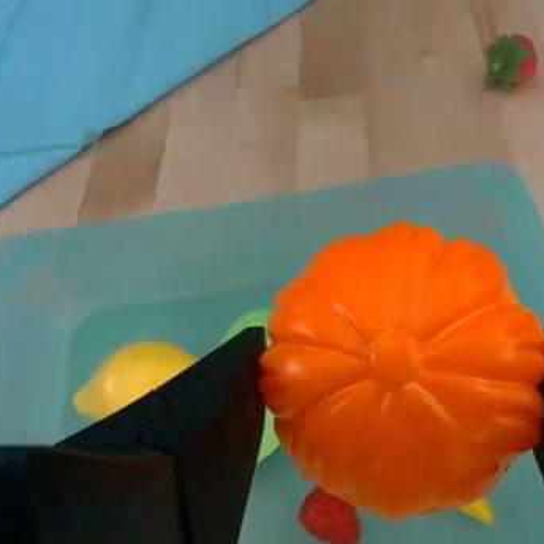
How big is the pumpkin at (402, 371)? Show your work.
Actual span ≈ 4.4 cm
Edges: (321, 251), (484, 492)
Span in the image = √((484 − 321)² + (492 − 251)²) = 291 px
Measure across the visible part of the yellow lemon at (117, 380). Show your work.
Actual span ≈ 5.1 cm
Edges: (74, 406), (174, 346)
Span in the image = √((174 − 74)² + (406 − 346)²) = 117 px
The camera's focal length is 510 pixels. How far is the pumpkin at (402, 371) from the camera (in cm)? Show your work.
Depth = focal length × actual span / span in the image = 510 × 4.4 / 291 = 7.7 cm
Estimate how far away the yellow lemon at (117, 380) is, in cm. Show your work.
Depth = focal length × actual span / span in the image = 510 × 5.1 / 117 = 22.2 cm
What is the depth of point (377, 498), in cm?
7.2
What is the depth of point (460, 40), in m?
0.398
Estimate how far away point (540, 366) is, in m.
0.085
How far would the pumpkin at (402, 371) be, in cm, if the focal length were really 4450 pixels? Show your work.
Depth = focal length × actual span / span in the image = 4450 × 4.4 / 291 = 67.3 cm
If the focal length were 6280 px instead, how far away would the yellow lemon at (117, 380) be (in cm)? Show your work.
Depth = focal length × actual span / span in the image = 6280 × 5.1 / 117 = 273.7 cm
